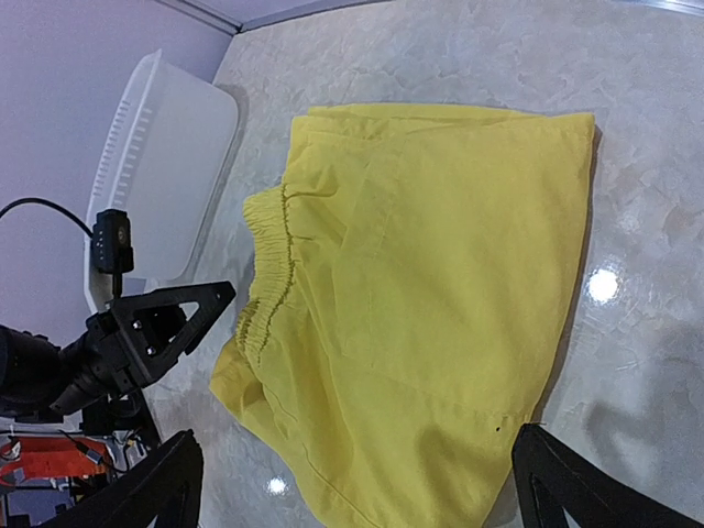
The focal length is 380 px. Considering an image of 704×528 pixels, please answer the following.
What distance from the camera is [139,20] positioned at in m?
0.532

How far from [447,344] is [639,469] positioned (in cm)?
13.0

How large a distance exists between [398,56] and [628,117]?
203mm

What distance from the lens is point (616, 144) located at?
0.558ft

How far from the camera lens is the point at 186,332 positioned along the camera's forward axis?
25.2cm

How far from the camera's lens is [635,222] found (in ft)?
0.526

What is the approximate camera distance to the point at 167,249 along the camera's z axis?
48.2 cm

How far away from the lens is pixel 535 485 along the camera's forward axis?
7.9 centimetres

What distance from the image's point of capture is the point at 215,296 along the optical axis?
0.260 meters

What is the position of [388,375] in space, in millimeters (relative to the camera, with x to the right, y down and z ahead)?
(19, 61, 197)

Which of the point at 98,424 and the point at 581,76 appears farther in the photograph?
the point at 98,424

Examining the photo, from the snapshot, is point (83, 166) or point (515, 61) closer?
point (515, 61)

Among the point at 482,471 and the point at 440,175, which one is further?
the point at 440,175

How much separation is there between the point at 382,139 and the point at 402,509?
0.249m

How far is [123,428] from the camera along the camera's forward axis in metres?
0.568

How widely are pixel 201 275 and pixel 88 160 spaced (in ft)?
1.240

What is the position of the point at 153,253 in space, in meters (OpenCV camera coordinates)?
(-0.275, -0.013, 0.467)

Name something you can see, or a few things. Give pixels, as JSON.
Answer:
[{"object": "bare black cable", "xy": [44, 202]}]
